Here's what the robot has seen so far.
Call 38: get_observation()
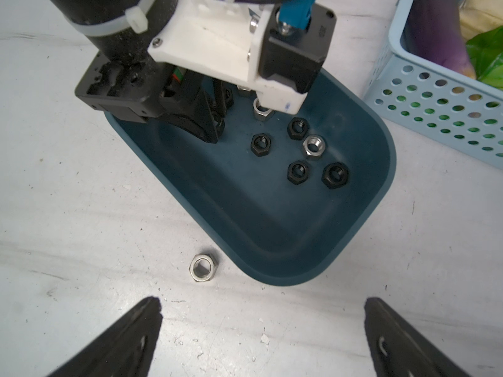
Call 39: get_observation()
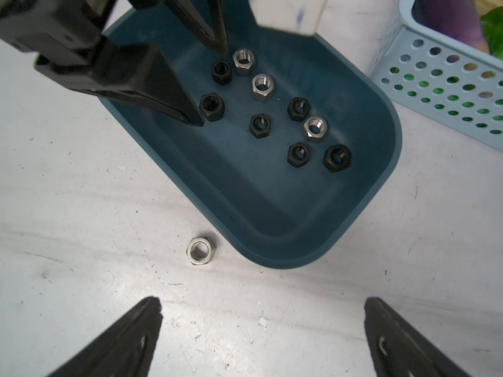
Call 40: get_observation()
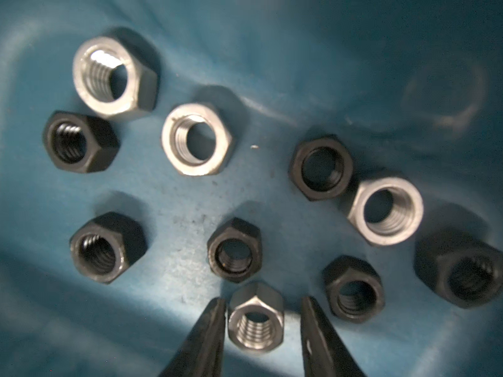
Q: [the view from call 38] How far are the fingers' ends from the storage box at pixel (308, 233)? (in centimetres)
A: 13.5 centimetres
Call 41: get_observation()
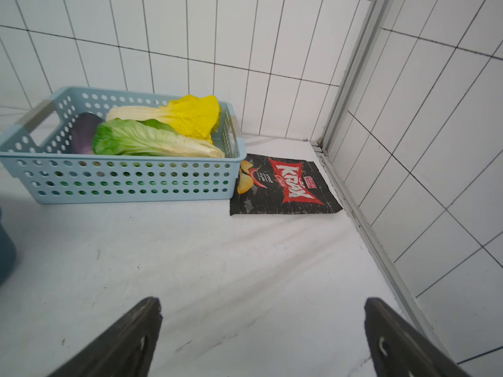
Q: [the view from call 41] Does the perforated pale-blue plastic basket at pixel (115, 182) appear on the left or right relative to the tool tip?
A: Left
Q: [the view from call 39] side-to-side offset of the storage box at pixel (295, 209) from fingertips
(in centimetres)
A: Right 3.2 centimetres
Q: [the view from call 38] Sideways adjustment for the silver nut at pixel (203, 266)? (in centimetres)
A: Left 6.0 centimetres
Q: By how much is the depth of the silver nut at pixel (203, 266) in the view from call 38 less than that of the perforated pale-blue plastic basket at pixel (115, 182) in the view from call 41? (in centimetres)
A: 7.7 centimetres
